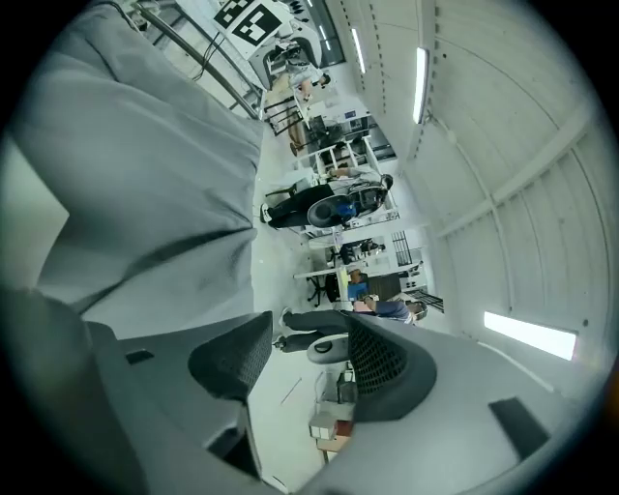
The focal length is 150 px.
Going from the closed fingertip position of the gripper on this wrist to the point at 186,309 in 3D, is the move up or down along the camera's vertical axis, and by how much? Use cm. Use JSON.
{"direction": "down", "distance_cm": 4.4}

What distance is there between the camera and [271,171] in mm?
2256

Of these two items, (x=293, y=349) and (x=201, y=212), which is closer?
(x=201, y=212)

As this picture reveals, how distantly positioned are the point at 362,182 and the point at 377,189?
0.180m

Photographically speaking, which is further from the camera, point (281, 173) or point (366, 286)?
point (281, 173)

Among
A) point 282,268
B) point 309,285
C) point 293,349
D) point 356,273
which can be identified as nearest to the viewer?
point 293,349

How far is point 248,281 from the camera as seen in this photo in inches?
10.80

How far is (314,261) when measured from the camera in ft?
11.133

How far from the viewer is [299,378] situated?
170.6 cm

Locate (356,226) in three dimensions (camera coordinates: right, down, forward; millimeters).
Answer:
(1040, -385, 3148)

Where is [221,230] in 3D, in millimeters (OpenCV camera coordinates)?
(-158, -24, 239)

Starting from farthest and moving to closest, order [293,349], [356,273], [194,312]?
1. [356,273]
2. [293,349]
3. [194,312]

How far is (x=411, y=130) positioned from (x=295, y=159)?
110.90 inches

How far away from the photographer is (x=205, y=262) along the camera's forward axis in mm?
200

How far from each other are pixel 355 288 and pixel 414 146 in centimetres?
318.0

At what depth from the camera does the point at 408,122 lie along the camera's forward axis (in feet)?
7.140

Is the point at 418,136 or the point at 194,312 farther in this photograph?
the point at 418,136

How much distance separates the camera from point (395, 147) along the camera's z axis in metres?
3.129

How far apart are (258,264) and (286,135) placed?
3639mm

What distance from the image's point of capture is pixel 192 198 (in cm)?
19.2

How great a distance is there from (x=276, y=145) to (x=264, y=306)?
9.716 ft

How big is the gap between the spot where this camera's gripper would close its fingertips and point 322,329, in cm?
156.0

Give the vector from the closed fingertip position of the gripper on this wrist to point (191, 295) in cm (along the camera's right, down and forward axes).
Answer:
(-16.8, 2.4, 6.9)

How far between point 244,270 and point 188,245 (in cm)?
11.3

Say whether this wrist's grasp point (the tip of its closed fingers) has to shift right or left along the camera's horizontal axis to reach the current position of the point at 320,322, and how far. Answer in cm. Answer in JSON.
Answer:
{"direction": "right", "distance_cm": 12.1}

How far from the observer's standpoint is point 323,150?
312.0cm

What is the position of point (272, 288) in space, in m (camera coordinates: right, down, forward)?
(-0.461, 0.551, 1.721)
